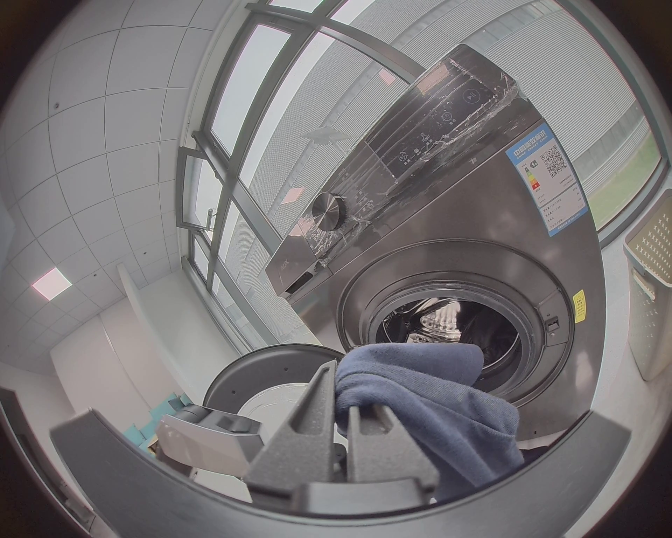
camera depth of the point at 219,326 - 3.1 m
camera depth of the point at 292,346 - 0.4 m
Euclidean distance the point at 219,326 to the point at 218,329 - 0.1 m
